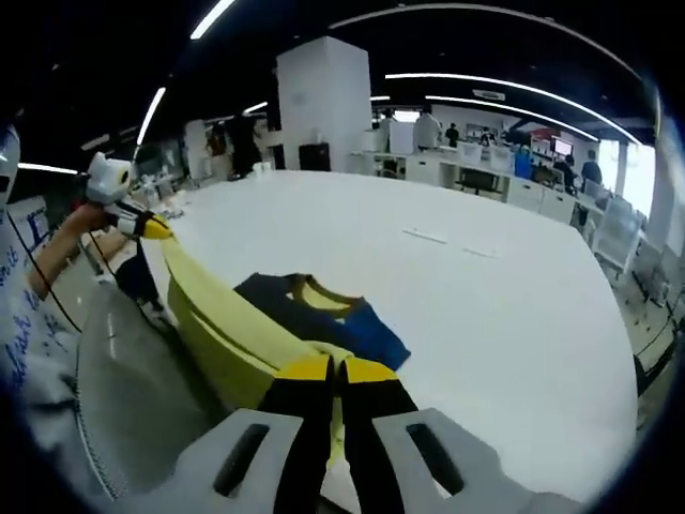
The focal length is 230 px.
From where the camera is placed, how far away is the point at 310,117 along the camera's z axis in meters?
2.703

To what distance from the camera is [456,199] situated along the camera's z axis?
0.854 metres

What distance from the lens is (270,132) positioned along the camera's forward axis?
3411mm

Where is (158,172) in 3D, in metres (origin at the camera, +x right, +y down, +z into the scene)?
(-4.482, -2.118, 4.064)

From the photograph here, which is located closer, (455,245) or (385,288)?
(385,288)

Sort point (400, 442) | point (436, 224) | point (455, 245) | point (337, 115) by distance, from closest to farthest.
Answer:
point (400, 442), point (455, 245), point (436, 224), point (337, 115)

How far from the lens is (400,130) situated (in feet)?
7.182

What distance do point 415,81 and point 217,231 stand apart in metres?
6.435

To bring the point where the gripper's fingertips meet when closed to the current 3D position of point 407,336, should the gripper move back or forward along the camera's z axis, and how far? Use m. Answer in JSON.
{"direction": "forward", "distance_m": 0.183}

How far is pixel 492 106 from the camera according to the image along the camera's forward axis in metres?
3.883

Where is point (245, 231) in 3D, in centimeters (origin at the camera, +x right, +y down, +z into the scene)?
(-29.2, -8.1, 67.3)

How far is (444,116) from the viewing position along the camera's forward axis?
4.870 meters

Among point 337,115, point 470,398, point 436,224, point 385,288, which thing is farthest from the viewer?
point 337,115

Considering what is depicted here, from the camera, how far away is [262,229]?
2.225ft

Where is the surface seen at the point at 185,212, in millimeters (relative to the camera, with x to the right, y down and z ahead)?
(-790, -233, 969)

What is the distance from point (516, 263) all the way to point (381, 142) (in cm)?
249.4

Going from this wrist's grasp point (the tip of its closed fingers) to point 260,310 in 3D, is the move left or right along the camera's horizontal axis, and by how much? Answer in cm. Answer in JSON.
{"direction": "left", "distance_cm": 14.2}

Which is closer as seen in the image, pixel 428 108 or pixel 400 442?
pixel 400 442

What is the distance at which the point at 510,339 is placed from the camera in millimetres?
267

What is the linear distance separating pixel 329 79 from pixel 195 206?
246.3cm

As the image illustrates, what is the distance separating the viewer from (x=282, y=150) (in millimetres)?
3383

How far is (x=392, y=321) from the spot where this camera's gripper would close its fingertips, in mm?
228

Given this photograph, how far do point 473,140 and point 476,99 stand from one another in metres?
1.214

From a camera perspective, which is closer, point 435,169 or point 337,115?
point 435,169

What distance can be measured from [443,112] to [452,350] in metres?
6.729

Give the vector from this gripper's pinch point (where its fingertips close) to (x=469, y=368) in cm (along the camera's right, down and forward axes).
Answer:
(16.8, 9.7, 11.7)

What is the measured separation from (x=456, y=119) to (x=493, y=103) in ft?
4.140
